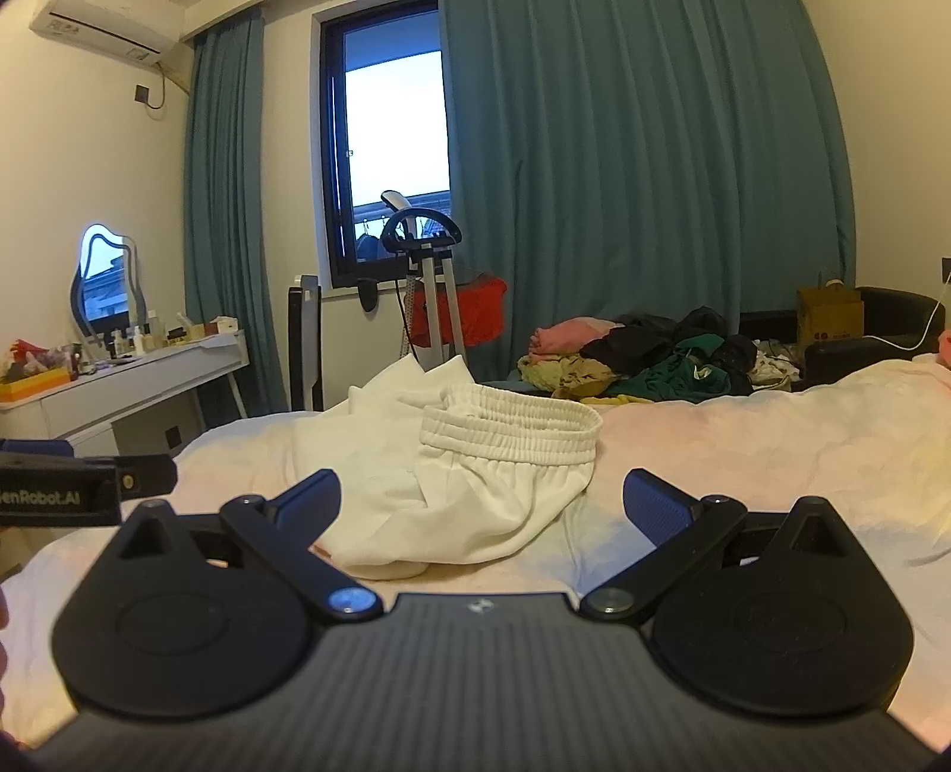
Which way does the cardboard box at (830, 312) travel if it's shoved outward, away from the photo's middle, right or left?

right

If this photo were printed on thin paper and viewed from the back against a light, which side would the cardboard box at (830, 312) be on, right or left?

left

